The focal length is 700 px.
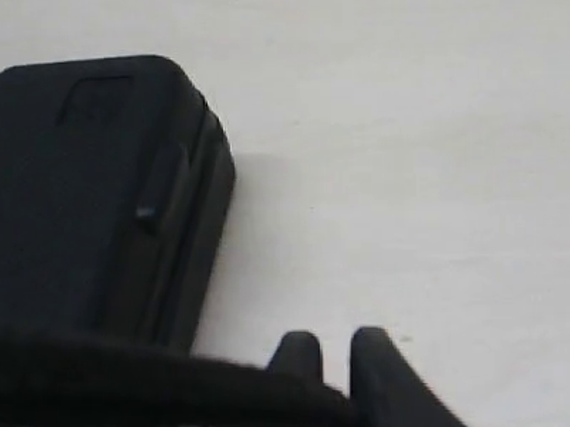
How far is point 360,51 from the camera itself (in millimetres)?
272

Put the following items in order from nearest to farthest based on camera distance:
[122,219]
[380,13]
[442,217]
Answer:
[122,219], [442,217], [380,13]

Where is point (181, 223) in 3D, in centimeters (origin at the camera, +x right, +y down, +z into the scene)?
(-3.2, 0.3, 21.5)

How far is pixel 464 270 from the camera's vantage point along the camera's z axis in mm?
209

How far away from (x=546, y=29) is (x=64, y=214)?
7.07 inches

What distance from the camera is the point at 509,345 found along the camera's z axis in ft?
0.634

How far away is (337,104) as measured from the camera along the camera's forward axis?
26.0 centimetres

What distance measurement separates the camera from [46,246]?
0.188m

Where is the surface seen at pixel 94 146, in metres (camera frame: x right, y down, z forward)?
(-0.055, -0.019, 0.205)

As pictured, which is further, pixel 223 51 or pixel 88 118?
pixel 223 51

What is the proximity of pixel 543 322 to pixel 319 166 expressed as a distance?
0.092 m

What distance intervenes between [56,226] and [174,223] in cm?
3.4

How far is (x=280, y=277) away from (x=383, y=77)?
0.089m

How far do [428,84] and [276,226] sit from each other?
0.077m

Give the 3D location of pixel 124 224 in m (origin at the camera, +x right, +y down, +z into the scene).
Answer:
(-0.043, 0.003, 0.189)

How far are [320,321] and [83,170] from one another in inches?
3.23

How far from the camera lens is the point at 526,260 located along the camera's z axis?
0.675ft

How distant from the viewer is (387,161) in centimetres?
23.9

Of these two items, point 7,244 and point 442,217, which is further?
point 442,217

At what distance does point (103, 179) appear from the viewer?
0.197 m

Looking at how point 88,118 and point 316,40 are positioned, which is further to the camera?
point 316,40

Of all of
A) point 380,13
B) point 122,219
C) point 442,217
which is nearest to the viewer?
point 122,219

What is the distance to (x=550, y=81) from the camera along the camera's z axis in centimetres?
24.0
